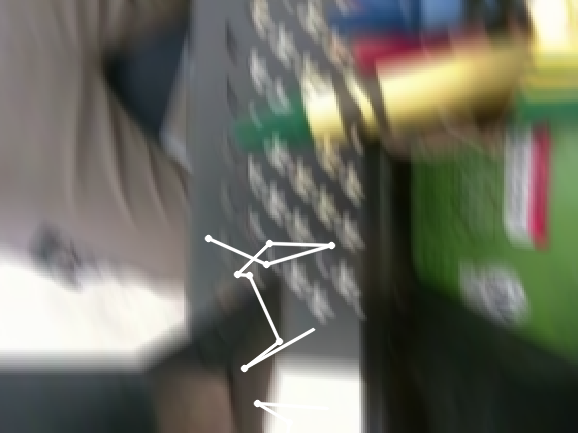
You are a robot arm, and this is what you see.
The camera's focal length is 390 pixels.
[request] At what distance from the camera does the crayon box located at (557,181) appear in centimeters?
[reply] It's roughly 7.2cm from the lens.
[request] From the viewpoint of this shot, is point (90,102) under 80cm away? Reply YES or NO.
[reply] YES
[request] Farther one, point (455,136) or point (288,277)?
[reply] Point (288,277) lies farther out.
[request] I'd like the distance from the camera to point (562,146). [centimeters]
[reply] Somewhere near 7.1cm.
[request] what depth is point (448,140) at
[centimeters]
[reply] Estimated at 7.4cm.
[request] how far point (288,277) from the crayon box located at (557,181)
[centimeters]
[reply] That's roughly 8.5cm.
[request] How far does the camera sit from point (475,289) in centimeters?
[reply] It's about 8.5cm away.
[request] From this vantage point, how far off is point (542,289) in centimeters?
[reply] Somewhere near 7.5cm.
